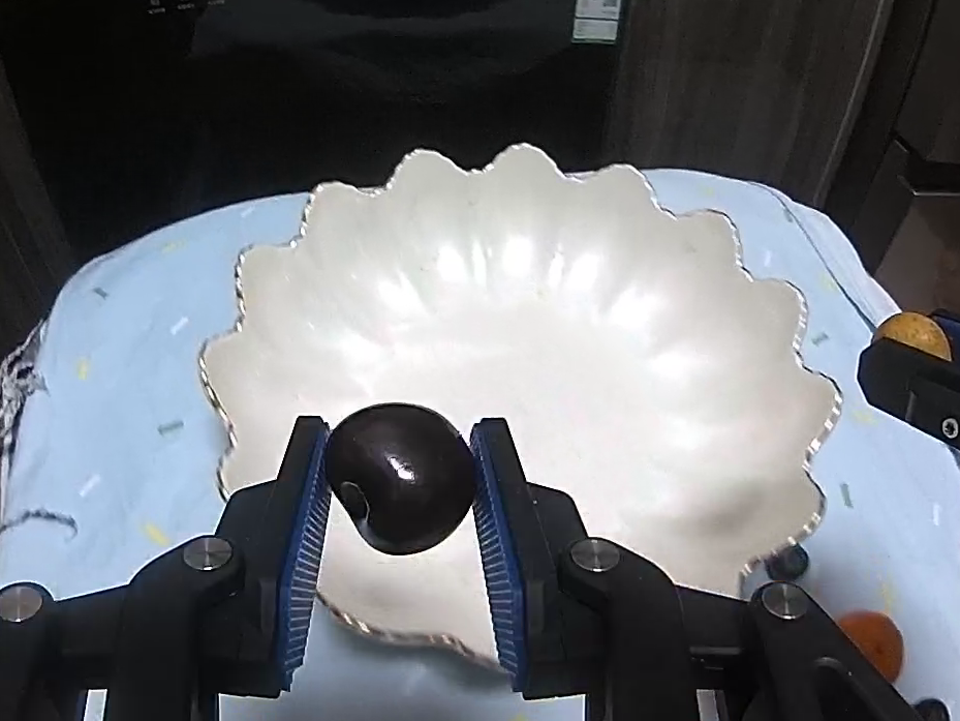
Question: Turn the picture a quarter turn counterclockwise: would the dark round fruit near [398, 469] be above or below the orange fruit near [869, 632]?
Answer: below

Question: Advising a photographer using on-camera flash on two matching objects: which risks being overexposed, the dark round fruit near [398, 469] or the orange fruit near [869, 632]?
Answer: the dark round fruit

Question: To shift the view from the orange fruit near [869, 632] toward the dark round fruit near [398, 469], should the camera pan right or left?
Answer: left

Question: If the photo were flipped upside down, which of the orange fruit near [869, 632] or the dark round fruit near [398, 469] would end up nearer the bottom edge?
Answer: the dark round fruit

